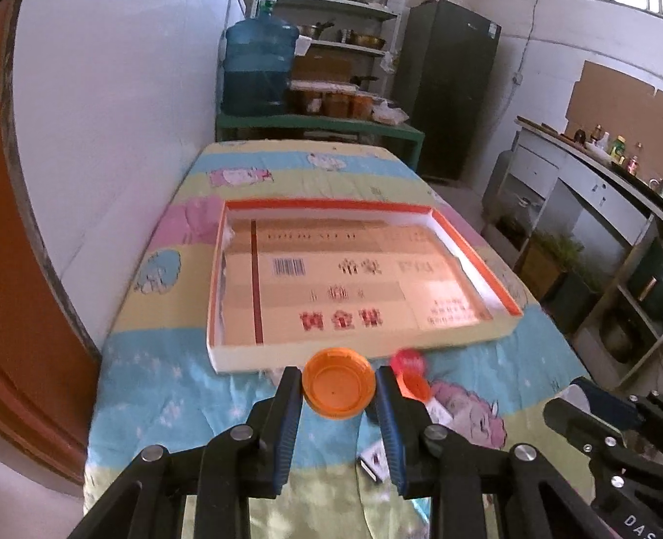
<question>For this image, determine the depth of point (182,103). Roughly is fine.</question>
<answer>0.46 m</answer>
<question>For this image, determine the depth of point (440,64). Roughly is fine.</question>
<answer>1.68 m</answer>
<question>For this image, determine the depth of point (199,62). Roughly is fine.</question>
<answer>0.54 m</answer>
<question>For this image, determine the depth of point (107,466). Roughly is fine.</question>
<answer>0.13 m</answer>
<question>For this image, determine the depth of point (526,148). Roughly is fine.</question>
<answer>1.21 m</answer>
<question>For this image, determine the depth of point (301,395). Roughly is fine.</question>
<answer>0.11 m</answer>
